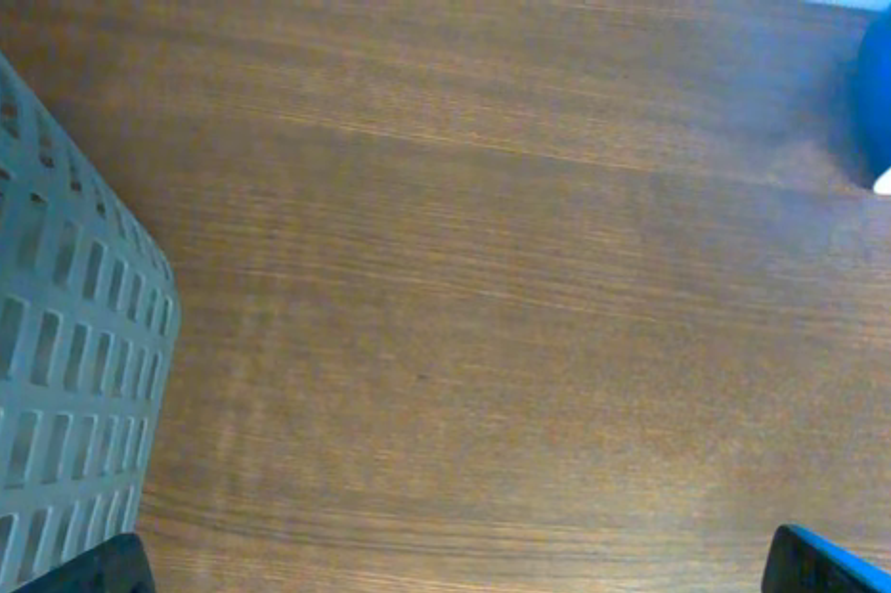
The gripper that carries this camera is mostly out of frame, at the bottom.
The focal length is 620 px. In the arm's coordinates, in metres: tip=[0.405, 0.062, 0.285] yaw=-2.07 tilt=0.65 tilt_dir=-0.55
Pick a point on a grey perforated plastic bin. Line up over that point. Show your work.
Grey perforated plastic bin: at (16, 307)
Where the gripper would land: (441, 490)
Offset right in the image ≈ -0.150 m
Offset up in the image ≈ 0.065 m
Image right, in the arm's axes = (cos(yaw), sin(yaw)) = (cos(-2.07), sin(-2.07)) = (-0.479, -0.878)
Image up, in the arm's axes = (-sin(yaw), cos(yaw)) = (0.878, -0.479)
Move = offset right × image right + offset up × image up = -0.150 × (-0.479, -0.878) + 0.065 × (0.878, -0.479) = (0.129, 0.101) m
Goal = tip + move = (0.405, 0.062) + (0.129, 0.101) = (0.534, 0.163) m
Length of the move = √(0.129² + 0.101²) = 0.164 m
Lined up already (within 0.02 m)? 0.164 ≥ 0.02, so no
